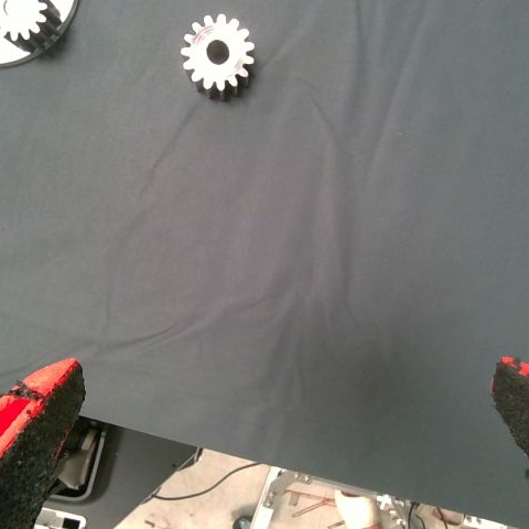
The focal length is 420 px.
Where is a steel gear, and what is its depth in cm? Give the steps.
Pixel: (218, 57)
Edge pixels: (206, 93), (227, 21)
Size in pixels = √((227 - 206)² + (93 - 21)²) = 75 px
Actual size ≈ 5.0 cm
Depth = focal length · actual size / size in pixels = 420 · 5.0 / 75 = 28.0 cm
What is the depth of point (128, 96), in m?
0.327
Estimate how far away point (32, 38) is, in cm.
29.5
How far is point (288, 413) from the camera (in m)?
0.372
